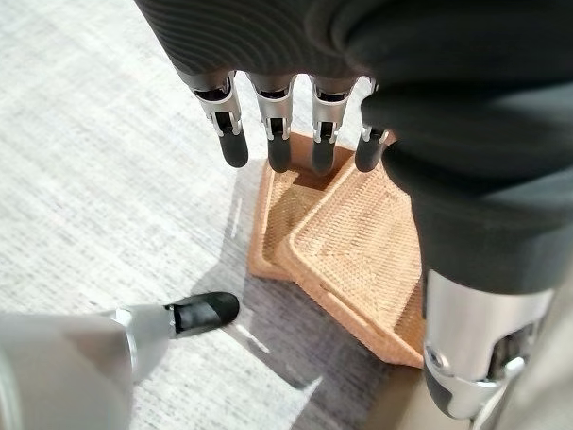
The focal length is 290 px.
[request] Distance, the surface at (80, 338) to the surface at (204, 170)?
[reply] 17.3 inches.
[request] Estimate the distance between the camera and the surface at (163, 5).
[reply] 2.7 inches.
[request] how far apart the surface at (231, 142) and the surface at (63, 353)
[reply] 7.6 inches.
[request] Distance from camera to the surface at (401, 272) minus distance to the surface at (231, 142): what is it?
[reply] 14.2 inches.
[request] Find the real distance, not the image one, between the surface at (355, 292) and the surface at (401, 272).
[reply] 4.0 inches.
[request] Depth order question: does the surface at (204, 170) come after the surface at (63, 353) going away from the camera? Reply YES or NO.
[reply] YES.
